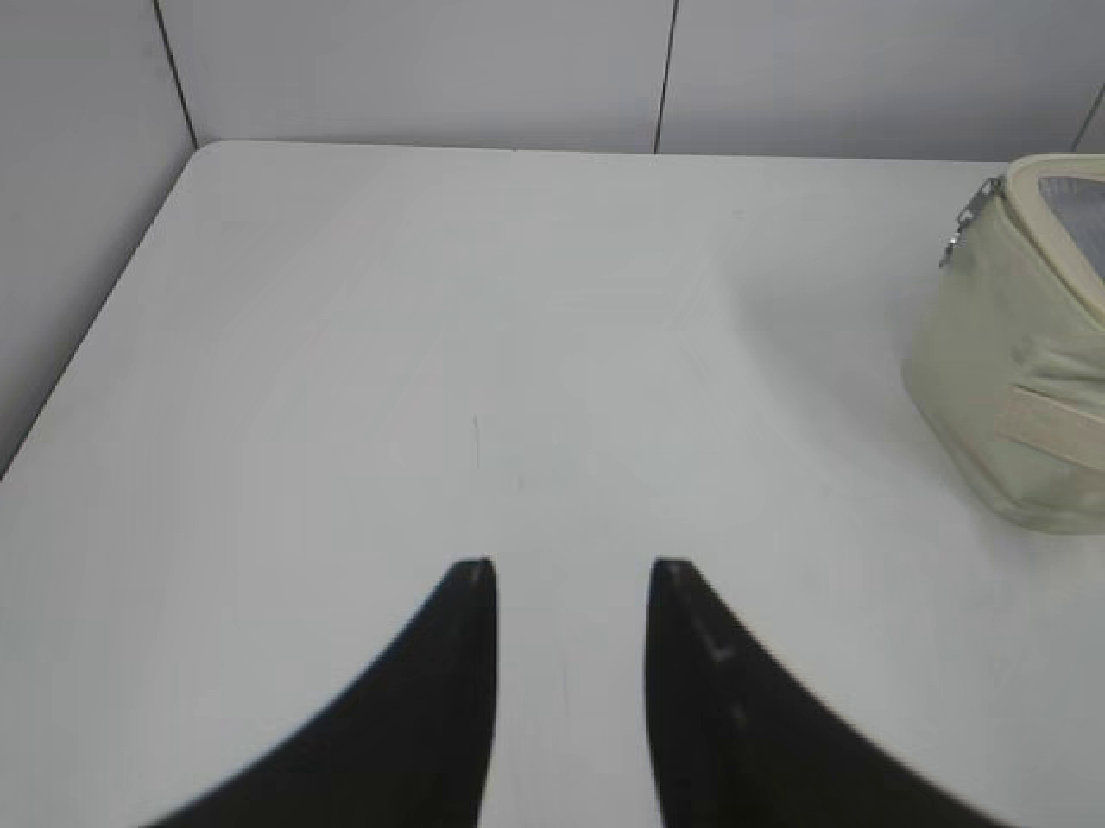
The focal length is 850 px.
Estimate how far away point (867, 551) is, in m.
0.415
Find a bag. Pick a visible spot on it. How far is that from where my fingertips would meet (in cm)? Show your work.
Where the fingertips would meet: at (571, 636), depth: about 12.0 cm
Bag: at (995, 423), depth: about 41.9 cm
Ahead = object depth - fingertip depth = 41.9 - 12.0 = 29.9 cm
Right of the fingertips: about 21.4 cm
Down from the fingertips: about -1.7 cm
Straight-line distance = sqrt(ahead^2 + right^2 + down^2) = sqrt(29.9^2 + 21.4^2 + (-1.7)^2) = 36.8 cm
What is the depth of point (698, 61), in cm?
67.8
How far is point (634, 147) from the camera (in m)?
0.724
